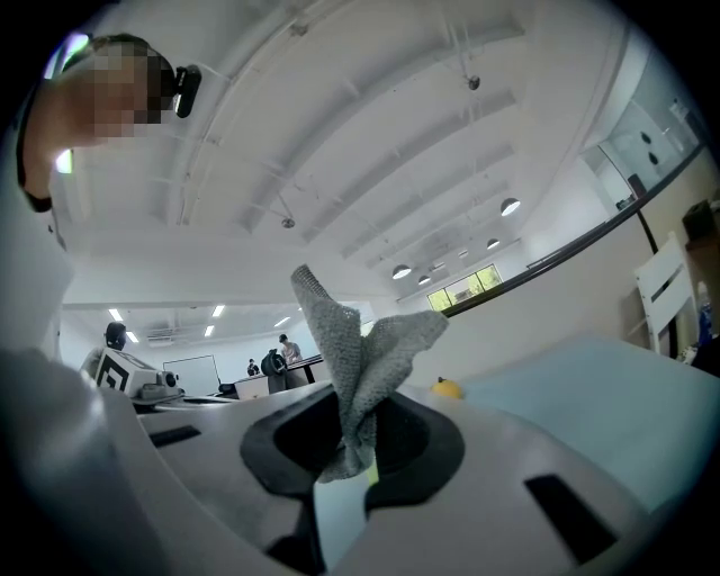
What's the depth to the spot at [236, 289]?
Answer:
Roughly 2314 millimetres
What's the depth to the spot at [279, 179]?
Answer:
Roughly 2120 millimetres
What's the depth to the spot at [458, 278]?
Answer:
Roughly 5762 millimetres
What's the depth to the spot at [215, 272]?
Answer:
Roughly 2093 millimetres
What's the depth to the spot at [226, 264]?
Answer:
Roughly 2271 millimetres
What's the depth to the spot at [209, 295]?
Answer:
Roughly 1959 millimetres
